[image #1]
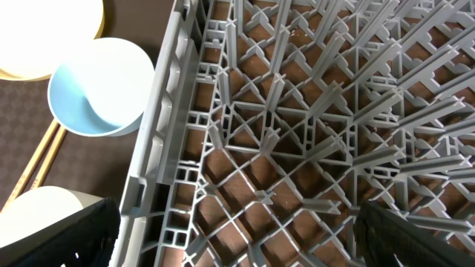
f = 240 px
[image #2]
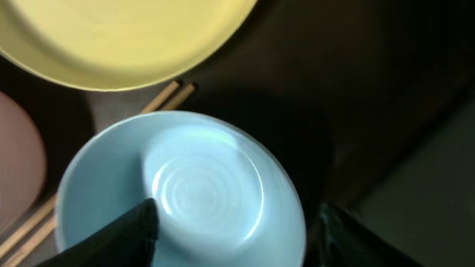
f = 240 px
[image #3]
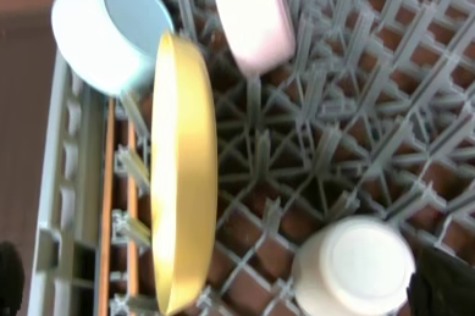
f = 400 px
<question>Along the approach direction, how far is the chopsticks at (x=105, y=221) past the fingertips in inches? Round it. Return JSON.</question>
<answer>{"result_in": 9}</answer>
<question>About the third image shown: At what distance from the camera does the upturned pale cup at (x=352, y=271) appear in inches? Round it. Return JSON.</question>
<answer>{"result_in": 10}</answer>
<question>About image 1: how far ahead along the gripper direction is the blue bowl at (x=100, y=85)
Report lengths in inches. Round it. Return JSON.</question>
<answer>{"result_in": 9}</answer>
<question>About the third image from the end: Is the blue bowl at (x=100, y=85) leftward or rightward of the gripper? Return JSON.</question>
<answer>{"result": "left"}</answer>
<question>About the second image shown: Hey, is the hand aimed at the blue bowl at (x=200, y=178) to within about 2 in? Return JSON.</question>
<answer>{"result": true}</answer>
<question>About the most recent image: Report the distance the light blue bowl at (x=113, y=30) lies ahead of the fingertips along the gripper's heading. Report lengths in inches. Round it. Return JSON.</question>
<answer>{"result_in": 10}</answer>
